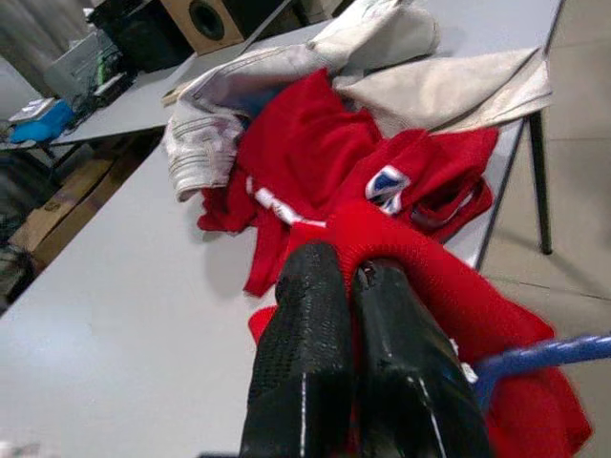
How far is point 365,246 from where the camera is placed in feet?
0.259

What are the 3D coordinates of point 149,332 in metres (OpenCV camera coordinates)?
(-0.180, 0.119, 0.442)

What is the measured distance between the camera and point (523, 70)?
395mm

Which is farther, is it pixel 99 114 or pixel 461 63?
pixel 99 114

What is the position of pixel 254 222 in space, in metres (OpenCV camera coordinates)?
(-0.063, -0.008, 0.468)

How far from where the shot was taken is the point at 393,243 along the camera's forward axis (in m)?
0.080

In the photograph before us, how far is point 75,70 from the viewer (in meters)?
1.214

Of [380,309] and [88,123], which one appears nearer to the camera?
[380,309]

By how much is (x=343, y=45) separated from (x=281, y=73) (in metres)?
0.080

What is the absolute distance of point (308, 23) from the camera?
1.144 m

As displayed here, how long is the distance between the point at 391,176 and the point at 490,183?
96 mm

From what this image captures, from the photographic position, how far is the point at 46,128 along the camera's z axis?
3.890ft

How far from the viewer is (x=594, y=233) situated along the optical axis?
907 millimetres

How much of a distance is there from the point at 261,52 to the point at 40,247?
41.48 inches

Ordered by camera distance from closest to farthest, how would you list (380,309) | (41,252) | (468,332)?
(380,309) < (468,332) < (41,252)

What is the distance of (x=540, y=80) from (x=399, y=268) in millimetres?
409

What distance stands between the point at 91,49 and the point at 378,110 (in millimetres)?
1211

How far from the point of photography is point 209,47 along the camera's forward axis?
1.039 metres

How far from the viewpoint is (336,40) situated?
443 millimetres

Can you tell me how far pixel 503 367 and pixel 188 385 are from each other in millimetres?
335

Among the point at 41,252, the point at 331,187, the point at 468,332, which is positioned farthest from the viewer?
the point at 41,252

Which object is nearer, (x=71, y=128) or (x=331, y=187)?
(x=331, y=187)

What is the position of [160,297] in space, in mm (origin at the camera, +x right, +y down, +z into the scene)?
(-179, 84, 474)
